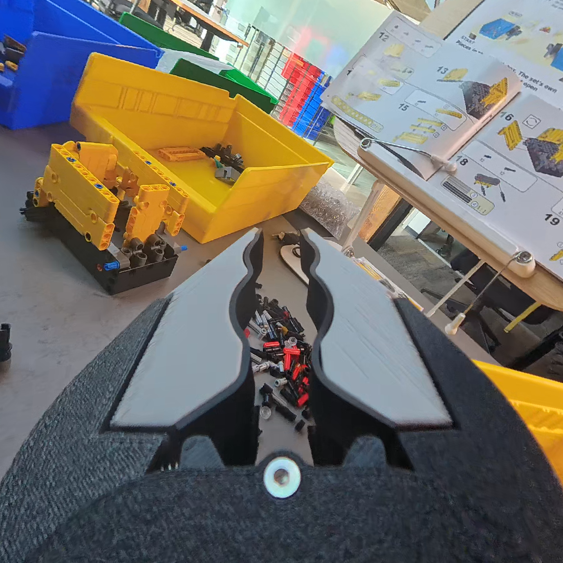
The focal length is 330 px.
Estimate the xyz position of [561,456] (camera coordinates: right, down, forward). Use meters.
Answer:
(0.282, 0.176, 0.339)

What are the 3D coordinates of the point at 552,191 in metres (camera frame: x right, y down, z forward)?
(0.243, -0.082, 0.289)

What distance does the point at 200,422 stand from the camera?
0.217 ft

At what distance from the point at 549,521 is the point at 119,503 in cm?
6.5

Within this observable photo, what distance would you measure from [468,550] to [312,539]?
0.068 ft

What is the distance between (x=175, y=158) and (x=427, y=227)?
12.231 feet

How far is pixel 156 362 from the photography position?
7.6cm

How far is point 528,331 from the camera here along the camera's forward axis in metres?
2.93

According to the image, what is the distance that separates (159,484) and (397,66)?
44.5 cm

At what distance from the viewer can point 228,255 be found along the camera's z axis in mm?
113

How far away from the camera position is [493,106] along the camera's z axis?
315mm

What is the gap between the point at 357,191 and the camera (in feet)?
13.65

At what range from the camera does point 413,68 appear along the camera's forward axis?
0.35m

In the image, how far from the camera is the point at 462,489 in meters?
0.06

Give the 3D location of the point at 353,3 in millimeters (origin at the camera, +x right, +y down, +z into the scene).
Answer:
(892, -3495, 3918)

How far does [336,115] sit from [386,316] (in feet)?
1.23

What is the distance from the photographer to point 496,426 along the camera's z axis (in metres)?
0.06
